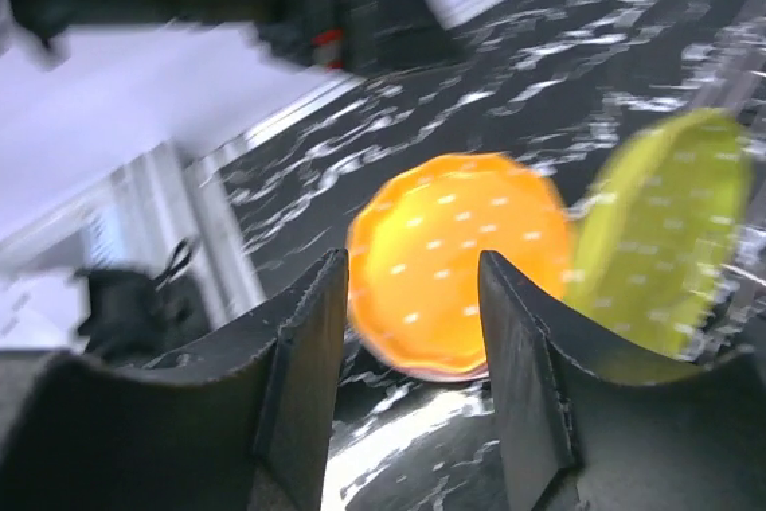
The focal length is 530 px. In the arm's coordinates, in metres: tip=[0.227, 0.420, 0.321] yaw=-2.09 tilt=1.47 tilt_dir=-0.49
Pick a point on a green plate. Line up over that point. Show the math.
Green plate: at (661, 223)
Where the gripper would land: (514, 441)
Offset right in the picture ≈ 0.110 m
Offset up in the picture ≈ 0.093 m
Picture right, in the arm's axes = (cos(yaw), sin(yaw)) = (cos(-2.09), sin(-2.09)) = (-0.496, -0.868)
Picture up, in the arm's axes = (-sin(yaw), cos(yaw)) = (0.868, -0.496)
Move = offset right * picture right + offset up * picture up = 0.110 * (-0.496, -0.868) + 0.093 * (0.868, -0.496) = (0.026, -0.142) m
New position = tip + move = (0.227, 0.420) + (0.026, -0.142) = (0.253, 0.278) m
Distance to move = sqrt(0.026^2 + (-0.142)^2) = 0.144 m
Lined up before moving (within 0.02 m)? 0.144 >= 0.02, so no
